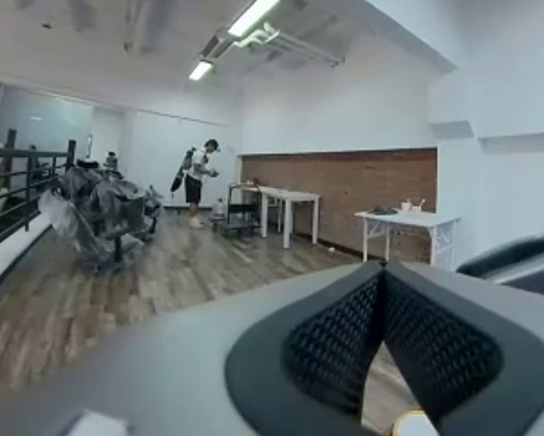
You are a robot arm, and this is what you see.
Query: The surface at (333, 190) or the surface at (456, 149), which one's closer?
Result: the surface at (456, 149)
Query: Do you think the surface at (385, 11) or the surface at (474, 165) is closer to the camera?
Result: the surface at (385, 11)
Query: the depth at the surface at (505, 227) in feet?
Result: approx. 6.0 feet
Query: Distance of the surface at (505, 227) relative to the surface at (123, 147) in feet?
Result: approx. 20.8 feet
